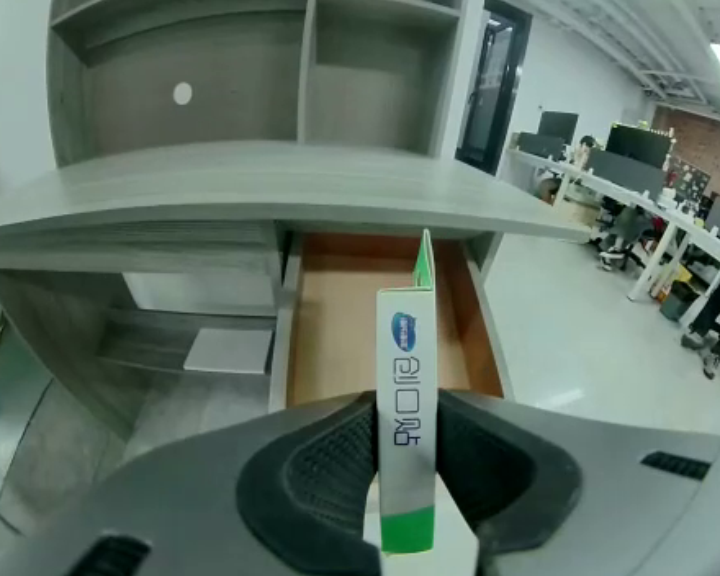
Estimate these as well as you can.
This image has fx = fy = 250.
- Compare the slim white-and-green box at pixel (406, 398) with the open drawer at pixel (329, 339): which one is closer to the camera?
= slim white-and-green box
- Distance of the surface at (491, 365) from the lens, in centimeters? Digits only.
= 20.3
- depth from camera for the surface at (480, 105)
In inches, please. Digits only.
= 106.1
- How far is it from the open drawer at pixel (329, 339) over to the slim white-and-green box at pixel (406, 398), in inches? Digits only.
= 6.8
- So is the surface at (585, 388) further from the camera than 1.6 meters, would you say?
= nope
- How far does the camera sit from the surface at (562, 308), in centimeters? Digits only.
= 115.6
